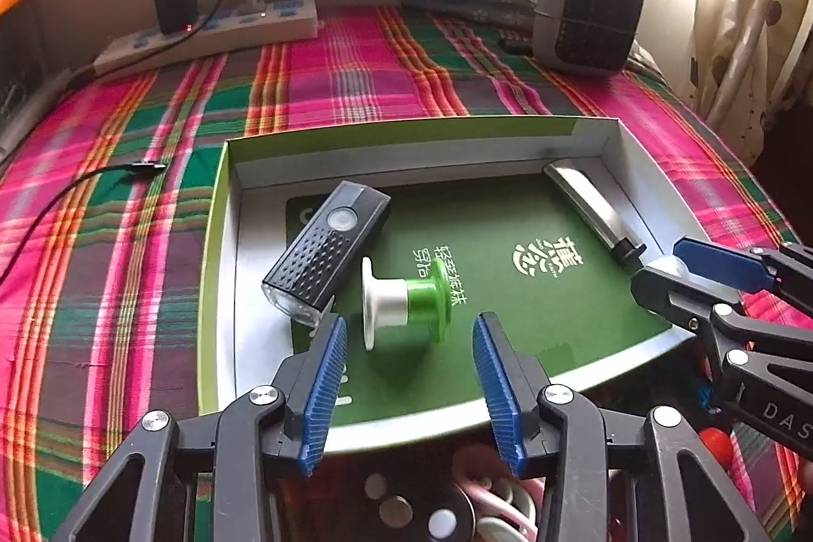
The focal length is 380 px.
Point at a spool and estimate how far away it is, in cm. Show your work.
Location: (392, 302)
Endpoints: (362, 304), (451, 301)
Apparent span = √((451 − 362)² + (304 − 301)²) = 89 px
True span ≈ 3.1 cm
Distance from the camera = focal length × true span ÷ apparent span = 380 × 3.1 ÷ 89 = 13.2 cm
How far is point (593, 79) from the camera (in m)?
0.35
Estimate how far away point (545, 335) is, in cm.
15.3
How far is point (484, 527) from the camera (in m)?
0.08
